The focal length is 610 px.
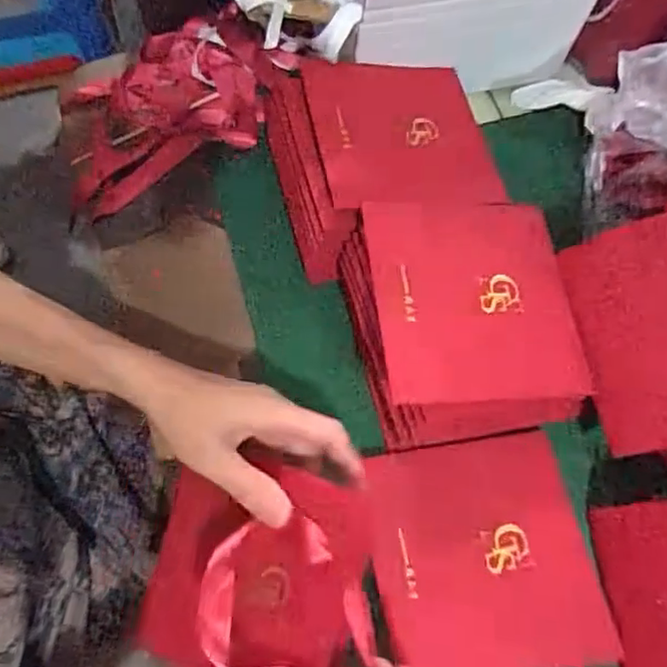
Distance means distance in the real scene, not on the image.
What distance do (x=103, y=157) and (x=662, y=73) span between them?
42.1cm

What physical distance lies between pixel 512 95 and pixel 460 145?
114mm

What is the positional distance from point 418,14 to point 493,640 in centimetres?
43.0

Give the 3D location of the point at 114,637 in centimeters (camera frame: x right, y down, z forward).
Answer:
(-18.4, 25.1, 51.5)

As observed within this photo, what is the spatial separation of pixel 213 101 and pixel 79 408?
299mm

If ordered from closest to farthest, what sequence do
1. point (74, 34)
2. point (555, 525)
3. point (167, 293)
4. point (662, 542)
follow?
point (662, 542) → point (555, 525) → point (167, 293) → point (74, 34)

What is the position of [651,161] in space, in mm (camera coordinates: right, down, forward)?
(253, -140, 512)

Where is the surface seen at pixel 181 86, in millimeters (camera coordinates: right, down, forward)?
(-137, -223, 522)

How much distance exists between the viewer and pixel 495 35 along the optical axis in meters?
0.49

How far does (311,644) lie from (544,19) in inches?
18.49

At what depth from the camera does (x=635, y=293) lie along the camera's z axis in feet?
1.38

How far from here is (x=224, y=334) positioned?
0.48 meters

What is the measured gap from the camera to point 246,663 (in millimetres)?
365

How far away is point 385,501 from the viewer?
422 mm

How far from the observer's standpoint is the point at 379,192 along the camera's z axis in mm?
434

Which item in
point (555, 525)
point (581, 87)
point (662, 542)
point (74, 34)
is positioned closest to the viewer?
point (662, 542)

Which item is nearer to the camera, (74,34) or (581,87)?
(581,87)

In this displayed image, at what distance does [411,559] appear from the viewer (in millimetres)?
416

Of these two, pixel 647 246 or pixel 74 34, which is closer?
pixel 647 246

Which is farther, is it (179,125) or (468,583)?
(179,125)

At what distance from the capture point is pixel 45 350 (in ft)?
1.24

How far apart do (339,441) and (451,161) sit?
0.23m

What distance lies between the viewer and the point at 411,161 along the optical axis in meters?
0.46
